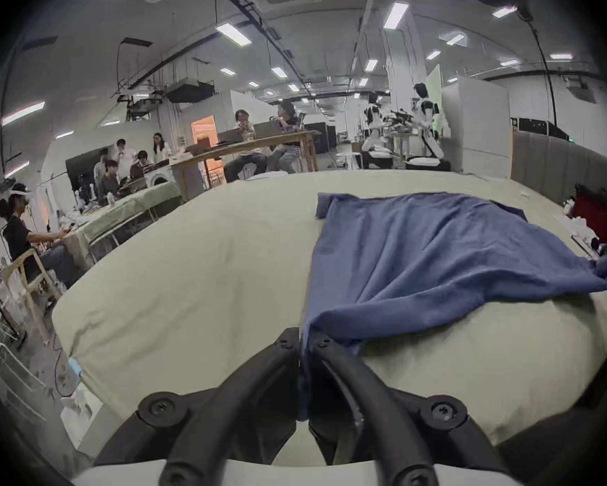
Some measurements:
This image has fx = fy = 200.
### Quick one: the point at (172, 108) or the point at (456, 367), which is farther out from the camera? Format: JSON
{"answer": "point at (172, 108)"}

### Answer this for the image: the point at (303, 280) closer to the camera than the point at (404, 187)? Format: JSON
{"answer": true}

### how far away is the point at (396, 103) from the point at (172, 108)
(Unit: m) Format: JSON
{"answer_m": 7.48}

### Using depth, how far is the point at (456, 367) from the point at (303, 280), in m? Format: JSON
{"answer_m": 0.21}

